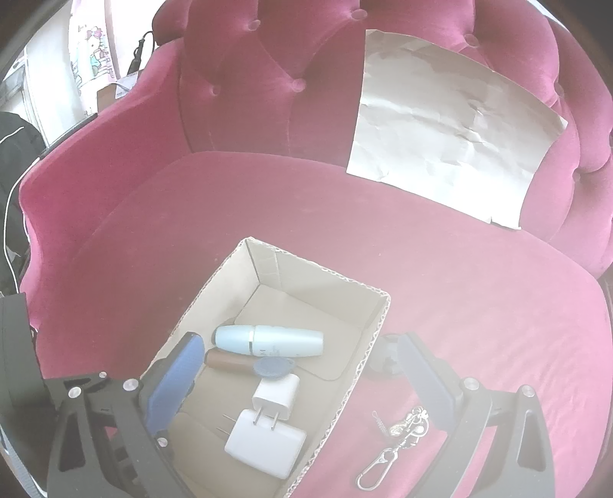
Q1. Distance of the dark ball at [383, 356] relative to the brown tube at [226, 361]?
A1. 12.3 cm

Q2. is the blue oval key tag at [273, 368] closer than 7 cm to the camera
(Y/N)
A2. N

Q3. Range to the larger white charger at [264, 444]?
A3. 12.7 cm

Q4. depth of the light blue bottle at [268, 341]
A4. 17.3 cm

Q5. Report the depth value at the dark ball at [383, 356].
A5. 15.7 cm

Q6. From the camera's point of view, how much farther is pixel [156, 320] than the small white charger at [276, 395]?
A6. 6.7 cm

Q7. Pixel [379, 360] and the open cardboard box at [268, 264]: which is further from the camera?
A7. The open cardboard box at [268, 264]

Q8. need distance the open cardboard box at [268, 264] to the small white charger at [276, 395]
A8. 10.4 cm

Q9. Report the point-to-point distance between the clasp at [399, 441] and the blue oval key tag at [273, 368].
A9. 12.4 cm

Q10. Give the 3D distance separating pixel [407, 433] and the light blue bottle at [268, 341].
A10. 14.2 cm

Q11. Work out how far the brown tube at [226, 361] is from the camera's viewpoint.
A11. 17.4 cm

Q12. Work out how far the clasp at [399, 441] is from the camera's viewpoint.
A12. 14.3 cm

